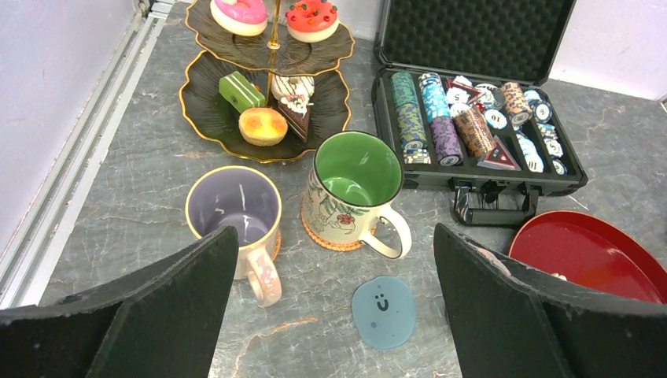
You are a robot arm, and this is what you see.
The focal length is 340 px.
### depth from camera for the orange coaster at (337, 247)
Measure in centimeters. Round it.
44

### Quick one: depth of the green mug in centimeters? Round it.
47

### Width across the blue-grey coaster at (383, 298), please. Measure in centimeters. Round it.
8

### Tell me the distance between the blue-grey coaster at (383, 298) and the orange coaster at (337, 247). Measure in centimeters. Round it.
9

